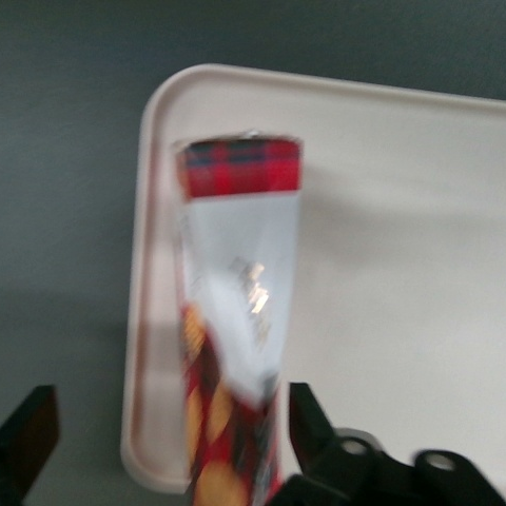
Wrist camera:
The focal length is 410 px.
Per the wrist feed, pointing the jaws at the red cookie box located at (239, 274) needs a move up.
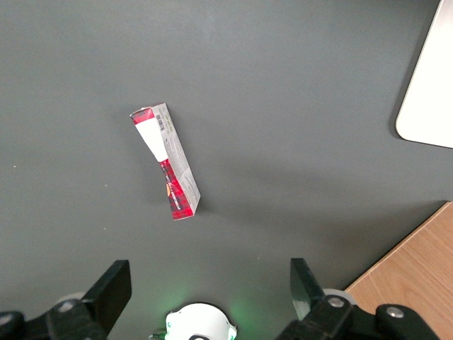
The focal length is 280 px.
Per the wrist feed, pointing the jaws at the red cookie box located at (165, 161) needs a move up.
